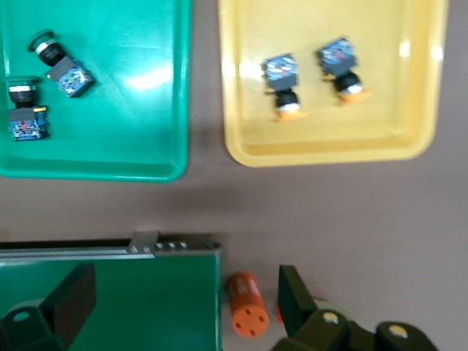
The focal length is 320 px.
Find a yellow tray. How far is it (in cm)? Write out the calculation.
Position in the image: (281, 7)
Edge pixels: (222, 64), (441, 64)
Apparent size = 441 − 222 = 219 px
Real size ≈ 26.6 cm
Distance from the camera = focal length × real size ÷ apparent size = 320 × 26.6 ÷ 219 = 38.9 cm
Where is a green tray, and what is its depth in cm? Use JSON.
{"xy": [119, 15], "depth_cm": 38.5}
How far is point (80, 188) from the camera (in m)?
0.424
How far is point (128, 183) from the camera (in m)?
0.425
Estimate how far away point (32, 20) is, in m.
0.384
